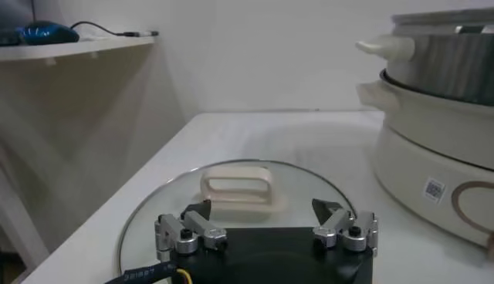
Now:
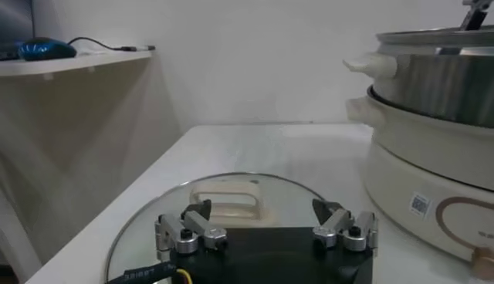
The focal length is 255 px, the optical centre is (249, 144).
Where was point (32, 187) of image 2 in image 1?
[36, 175]
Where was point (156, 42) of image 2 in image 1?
[159, 27]
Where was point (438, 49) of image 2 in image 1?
[459, 27]
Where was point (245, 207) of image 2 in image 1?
[257, 192]
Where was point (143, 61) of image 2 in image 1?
[147, 47]
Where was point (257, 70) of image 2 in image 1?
[263, 56]
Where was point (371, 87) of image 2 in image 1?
[384, 71]
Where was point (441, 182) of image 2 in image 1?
[457, 166]
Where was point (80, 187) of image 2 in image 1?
[85, 175]
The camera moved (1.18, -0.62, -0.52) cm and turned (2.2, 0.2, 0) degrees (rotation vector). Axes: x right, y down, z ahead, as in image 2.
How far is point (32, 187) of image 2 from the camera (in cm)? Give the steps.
Match in image 1: (36, 175)
Lens distortion: small
Without the rotation = (36, 175) rotated by (-2.2, -0.2, 0) degrees = (33, 185)
Disparity in y = 185 - 187 = -2 px, too small to triangulate
Depth ≈ 88.6 cm
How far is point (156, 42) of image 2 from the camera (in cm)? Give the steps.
Match in image 1: (159, 27)
Lens distortion: small
Without the rotation = (159, 27) rotated by (-2.2, -0.2, 0) degrees = (160, 39)
Disparity in x = 160 - 156 = 4 px, too small to triangulate
Depth ≈ 65.2 cm
